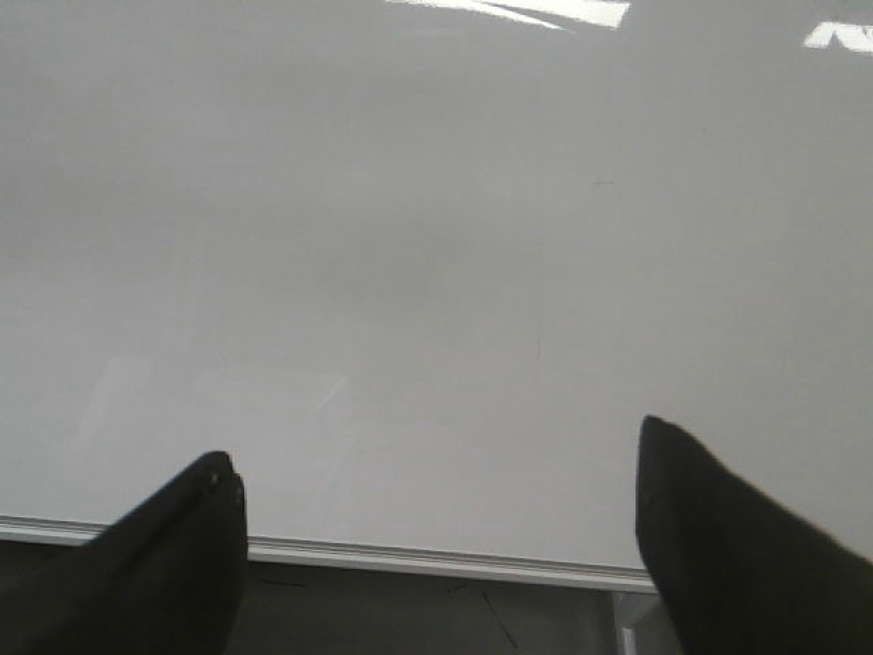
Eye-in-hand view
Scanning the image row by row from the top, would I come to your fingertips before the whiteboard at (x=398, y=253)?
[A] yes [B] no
B

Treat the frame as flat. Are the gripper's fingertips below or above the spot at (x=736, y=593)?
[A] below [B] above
B

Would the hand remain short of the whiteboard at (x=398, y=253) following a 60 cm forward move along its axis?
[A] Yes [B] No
B

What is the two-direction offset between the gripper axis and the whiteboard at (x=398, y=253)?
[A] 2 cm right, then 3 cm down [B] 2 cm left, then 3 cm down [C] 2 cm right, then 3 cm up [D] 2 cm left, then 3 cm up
B

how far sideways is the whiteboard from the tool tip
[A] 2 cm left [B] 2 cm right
A

